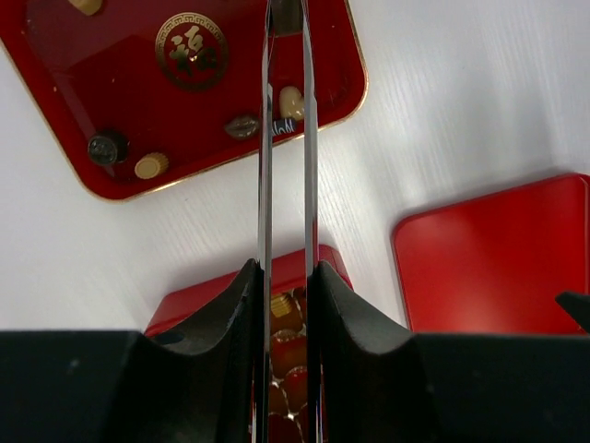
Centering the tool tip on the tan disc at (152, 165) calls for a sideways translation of 108 millimeters left.
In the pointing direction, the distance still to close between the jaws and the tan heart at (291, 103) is 166 millimeters.
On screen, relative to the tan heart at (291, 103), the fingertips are lower.
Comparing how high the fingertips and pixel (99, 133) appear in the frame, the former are lower.
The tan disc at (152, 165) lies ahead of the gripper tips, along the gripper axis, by 136 millimeters.
